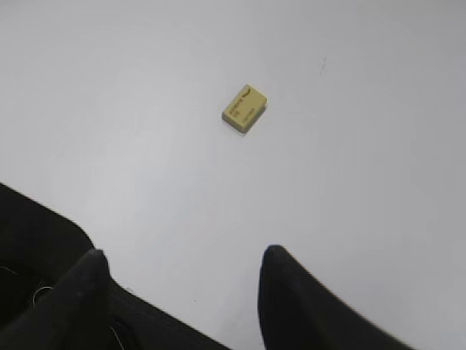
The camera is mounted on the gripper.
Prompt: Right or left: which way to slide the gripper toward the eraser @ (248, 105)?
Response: right

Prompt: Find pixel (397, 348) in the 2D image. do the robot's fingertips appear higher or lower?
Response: higher

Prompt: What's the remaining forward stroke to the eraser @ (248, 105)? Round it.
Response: approx. 23 cm

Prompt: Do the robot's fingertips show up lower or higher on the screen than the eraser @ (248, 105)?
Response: lower

